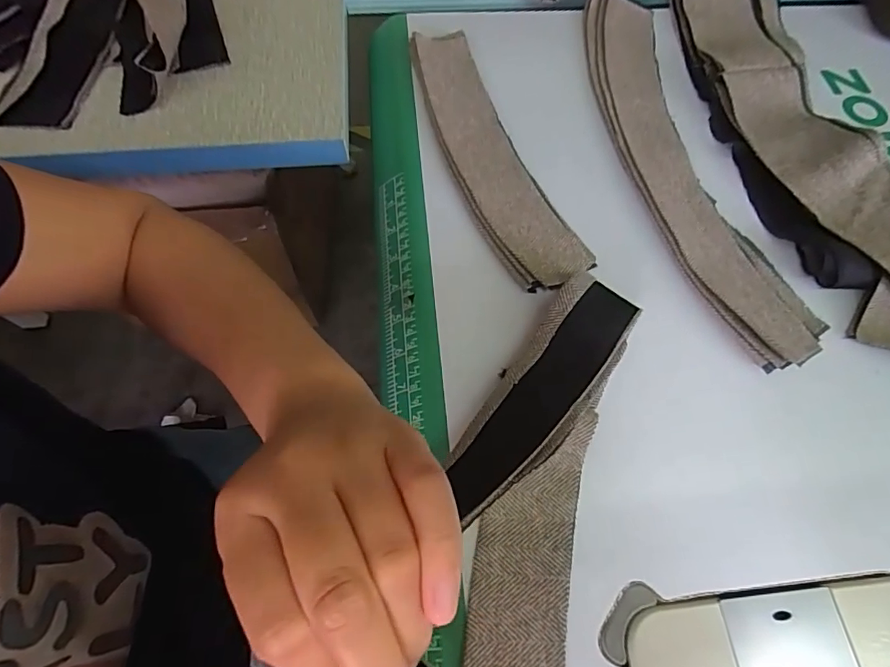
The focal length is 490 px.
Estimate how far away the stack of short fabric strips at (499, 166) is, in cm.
38.5
